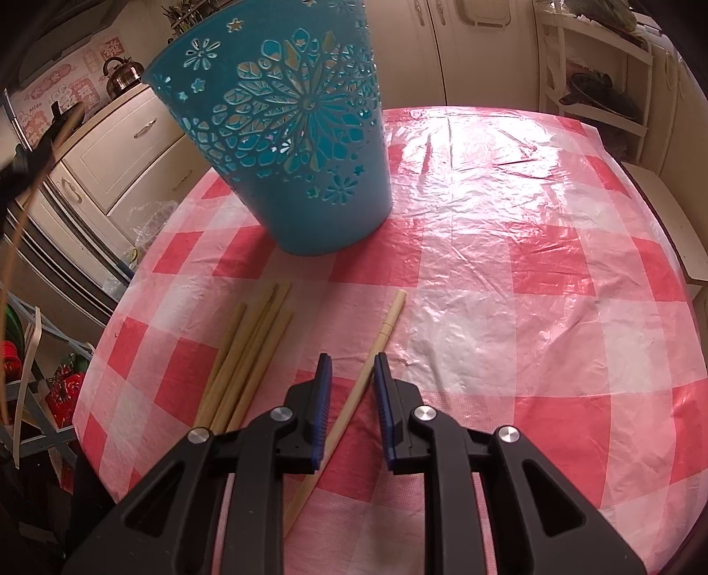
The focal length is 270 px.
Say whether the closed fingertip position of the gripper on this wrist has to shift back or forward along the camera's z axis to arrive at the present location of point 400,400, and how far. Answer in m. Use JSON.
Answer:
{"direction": "back", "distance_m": 0.041}

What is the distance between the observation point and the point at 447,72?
27.26 inches

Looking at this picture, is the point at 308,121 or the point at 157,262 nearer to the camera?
the point at 308,121

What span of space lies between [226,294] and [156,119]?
1.262 meters

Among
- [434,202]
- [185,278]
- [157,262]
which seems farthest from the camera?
[157,262]

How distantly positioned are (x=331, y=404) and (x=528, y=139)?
29.5 cm

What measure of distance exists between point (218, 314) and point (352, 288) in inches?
3.98

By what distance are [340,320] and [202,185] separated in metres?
0.308

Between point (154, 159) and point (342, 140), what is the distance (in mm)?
1253

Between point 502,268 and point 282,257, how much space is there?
150mm

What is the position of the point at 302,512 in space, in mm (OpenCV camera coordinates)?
(-25, 102, 97)

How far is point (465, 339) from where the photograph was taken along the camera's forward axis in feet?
0.413

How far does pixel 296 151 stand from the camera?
0.116m

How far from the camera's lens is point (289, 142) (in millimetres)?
110

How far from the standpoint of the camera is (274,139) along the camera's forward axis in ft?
0.353

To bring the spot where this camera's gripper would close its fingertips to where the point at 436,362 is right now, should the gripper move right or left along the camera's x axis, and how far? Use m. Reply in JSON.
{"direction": "right", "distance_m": 0.038}

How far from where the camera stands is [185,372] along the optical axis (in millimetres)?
159

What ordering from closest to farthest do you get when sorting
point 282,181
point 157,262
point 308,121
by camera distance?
point 308,121 → point 282,181 → point 157,262

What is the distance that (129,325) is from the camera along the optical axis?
0.672 feet

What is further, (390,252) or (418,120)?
(418,120)

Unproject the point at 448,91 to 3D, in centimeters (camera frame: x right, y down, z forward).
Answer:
(35.4, -77.2, 76.4)

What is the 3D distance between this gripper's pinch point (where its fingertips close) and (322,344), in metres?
0.027

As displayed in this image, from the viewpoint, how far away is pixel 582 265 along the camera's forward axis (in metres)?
0.123

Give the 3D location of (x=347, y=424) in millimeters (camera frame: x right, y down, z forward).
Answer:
(-3, 60, 118)

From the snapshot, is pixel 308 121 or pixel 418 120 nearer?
pixel 308 121

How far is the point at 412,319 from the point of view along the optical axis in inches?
5.54

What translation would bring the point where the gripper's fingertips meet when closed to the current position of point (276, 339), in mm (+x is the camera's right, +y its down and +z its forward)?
(-47, -11, 25)
